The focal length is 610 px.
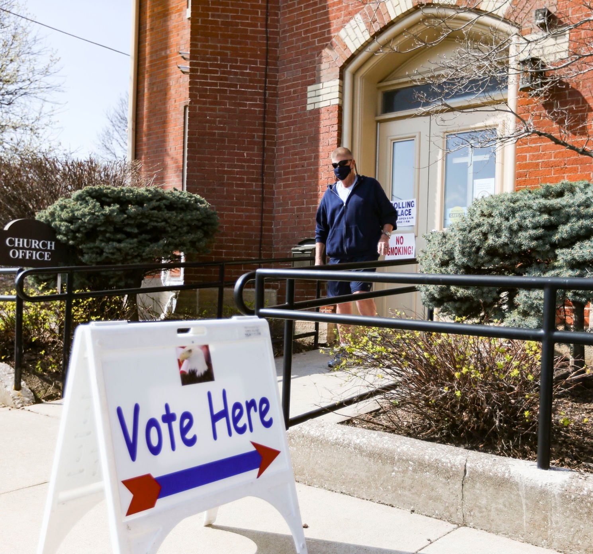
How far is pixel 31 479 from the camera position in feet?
11.0

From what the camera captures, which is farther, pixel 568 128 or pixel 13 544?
pixel 568 128

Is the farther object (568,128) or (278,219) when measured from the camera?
(278,219)

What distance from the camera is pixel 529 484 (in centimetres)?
253

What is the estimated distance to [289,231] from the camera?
8109 millimetres

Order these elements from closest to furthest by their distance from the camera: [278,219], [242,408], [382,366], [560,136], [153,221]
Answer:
[242,408] → [382,366] → [560,136] → [153,221] → [278,219]

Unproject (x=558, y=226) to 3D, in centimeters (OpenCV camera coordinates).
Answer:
(173, -33, 404)

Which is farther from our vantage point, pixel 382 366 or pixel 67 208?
pixel 67 208

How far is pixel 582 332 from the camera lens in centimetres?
239

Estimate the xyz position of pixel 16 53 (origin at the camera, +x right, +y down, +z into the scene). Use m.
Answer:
(-8.94, -7.14, 19.55)

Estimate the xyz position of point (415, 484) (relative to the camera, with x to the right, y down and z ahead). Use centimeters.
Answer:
(56, 97, 286)

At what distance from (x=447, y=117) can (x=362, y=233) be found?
268cm

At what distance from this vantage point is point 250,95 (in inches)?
327

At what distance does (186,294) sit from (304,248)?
194 centimetres

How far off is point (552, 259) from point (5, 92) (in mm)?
20500

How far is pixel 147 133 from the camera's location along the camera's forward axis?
32.2ft

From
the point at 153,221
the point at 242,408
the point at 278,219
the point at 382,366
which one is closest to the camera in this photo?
the point at 242,408

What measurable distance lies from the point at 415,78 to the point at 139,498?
5.78 metres

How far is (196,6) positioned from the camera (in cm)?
831

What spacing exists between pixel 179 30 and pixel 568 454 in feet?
28.3

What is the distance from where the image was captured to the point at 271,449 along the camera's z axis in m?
2.44

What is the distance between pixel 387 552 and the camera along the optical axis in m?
2.51

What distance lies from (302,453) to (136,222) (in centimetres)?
415
